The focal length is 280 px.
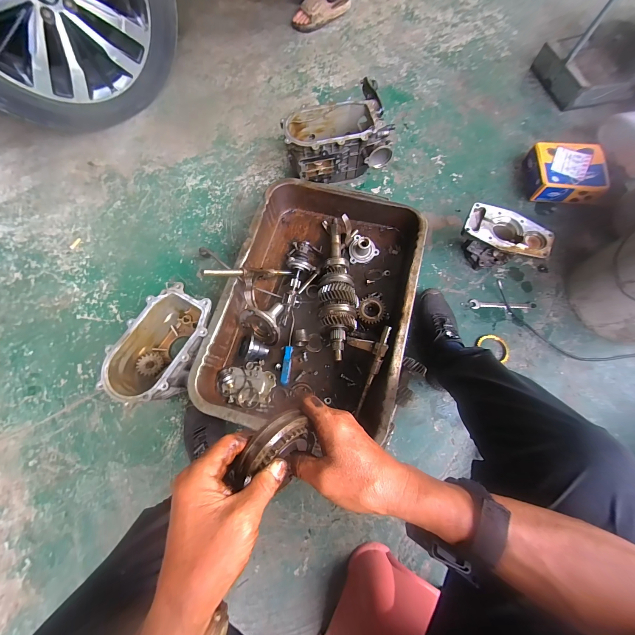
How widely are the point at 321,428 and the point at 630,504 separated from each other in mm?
260

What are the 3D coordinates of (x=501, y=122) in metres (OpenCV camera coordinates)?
(0.592, -0.628, 0.887)

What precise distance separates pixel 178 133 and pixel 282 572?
50.06 inches

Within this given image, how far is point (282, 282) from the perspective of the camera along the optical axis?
0.725 m

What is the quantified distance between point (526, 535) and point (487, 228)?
64.8 cm

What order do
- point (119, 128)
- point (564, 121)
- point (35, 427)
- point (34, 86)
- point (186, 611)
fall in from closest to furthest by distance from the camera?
point (186, 611) < point (35, 427) < point (34, 86) < point (564, 121) < point (119, 128)

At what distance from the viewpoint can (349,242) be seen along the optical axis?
77.3cm

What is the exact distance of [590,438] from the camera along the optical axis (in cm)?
26.5

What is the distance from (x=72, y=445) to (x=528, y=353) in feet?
3.721

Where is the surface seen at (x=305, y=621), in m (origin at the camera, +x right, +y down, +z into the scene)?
(-0.023, 0.601, 0.546)

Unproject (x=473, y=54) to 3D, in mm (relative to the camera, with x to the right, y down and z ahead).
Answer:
(556, -936, 984)

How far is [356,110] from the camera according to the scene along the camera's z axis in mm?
735

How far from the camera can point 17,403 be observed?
0.683m

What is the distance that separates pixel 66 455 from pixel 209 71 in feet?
4.203

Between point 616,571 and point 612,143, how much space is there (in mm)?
1176

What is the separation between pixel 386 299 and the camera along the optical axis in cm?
73.7

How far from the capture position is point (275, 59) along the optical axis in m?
1.025

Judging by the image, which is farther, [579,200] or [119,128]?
[119,128]

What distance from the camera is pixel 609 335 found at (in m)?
0.674

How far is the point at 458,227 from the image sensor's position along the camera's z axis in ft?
2.616

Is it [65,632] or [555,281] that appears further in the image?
[555,281]

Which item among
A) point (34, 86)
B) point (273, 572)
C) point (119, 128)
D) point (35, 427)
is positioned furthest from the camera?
point (119, 128)
